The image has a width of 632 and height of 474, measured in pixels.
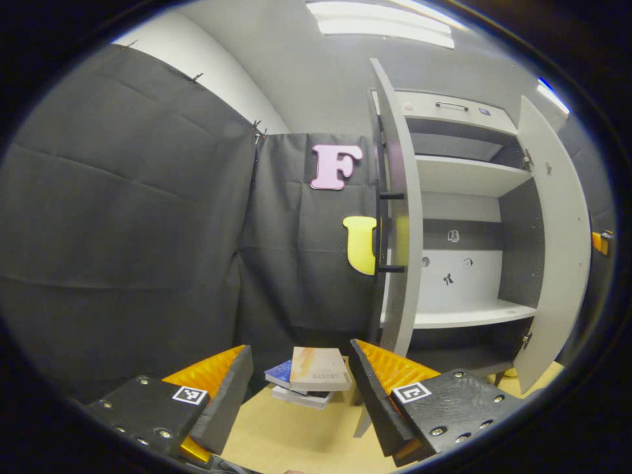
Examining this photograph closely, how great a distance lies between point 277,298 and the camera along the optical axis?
95.4 cm

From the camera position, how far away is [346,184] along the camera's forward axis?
3.692 ft

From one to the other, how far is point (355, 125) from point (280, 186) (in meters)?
2.317

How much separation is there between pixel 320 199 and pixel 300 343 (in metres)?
0.839

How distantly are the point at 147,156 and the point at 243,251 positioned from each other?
0.687m

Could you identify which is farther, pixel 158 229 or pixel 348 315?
pixel 348 315

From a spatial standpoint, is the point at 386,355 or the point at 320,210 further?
the point at 320,210

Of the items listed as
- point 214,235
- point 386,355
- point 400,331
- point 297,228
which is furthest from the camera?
point 297,228

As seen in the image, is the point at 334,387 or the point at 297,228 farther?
the point at 297,228

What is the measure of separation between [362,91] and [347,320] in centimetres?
267.0

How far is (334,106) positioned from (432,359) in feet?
9.934

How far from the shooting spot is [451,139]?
0.541 meters

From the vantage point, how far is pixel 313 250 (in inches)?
39.75

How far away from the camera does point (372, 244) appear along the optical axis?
3.083ft

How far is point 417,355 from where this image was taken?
0.591 metres

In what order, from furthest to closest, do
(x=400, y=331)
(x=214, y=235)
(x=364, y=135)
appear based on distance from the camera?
(x=364, y=135)
(x=214, y=235)
(x=400, y=331)

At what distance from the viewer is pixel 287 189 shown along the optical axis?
3.670ft

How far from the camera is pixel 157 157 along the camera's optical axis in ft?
1.813

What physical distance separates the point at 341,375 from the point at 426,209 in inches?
27.52

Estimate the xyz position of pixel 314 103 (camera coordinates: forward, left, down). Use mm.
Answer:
(2267, -33, -2013)

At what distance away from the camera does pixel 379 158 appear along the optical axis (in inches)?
19.11

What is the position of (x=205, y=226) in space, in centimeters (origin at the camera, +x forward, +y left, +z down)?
(80.3, 46.8, -5.1)

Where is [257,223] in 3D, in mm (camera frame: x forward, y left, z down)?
(1053, 303, -80)
